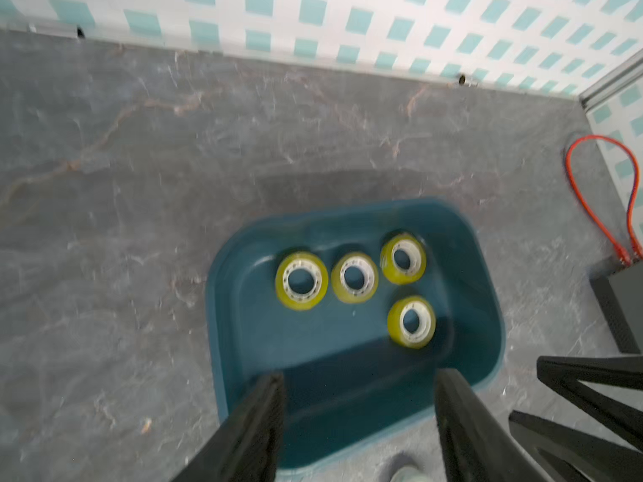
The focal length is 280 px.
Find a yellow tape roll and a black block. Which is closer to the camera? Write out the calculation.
Yellow tape roll: pixel (400, 275), depth ≈ 30.3 cm
Black block: pixel (626, 291), depth ≈ 40.7 cm
Depths: 30.3 < 40.7
Closer: yellow tape roll
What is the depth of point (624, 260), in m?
0.45
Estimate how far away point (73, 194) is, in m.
0.24
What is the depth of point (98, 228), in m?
0.24
